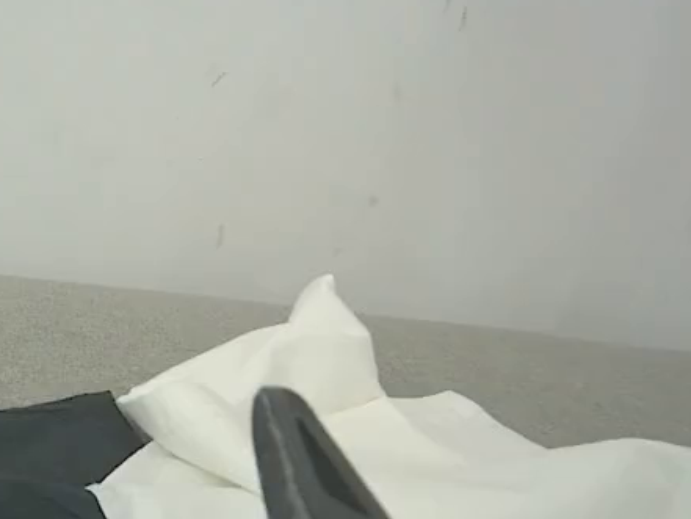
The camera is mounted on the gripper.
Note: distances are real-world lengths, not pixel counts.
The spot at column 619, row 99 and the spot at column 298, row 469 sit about 68.2 centimeters from each other.
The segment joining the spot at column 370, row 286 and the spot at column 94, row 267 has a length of 24.4 centimeters.
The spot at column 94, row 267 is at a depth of 63.0 centimeters.
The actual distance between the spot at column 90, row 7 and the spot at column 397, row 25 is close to 23.1 centimeters.
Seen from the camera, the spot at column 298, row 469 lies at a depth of 8.7 centimeters.
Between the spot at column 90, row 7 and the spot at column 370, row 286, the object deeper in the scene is the spot at column 370, row 286.
